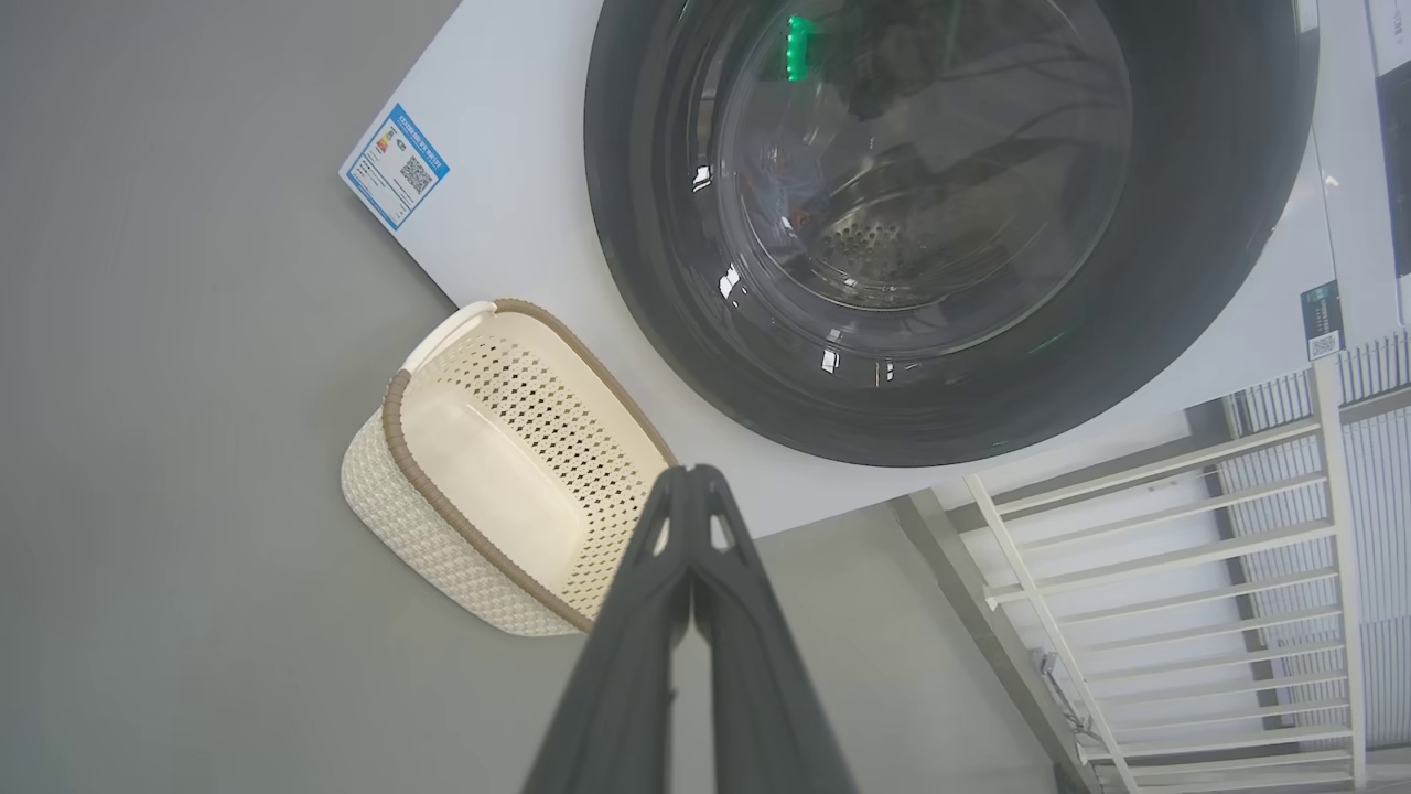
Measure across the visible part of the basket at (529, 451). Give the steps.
Actual size ~ 23.9 cm
Opposite edges: (433, 582), (597, 360)
Apparent size = sqrt((597 - 433)**2 + (582 - 360)**2) = 276 px
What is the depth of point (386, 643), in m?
0.410
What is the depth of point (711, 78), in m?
0.397
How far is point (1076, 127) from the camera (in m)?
0.355
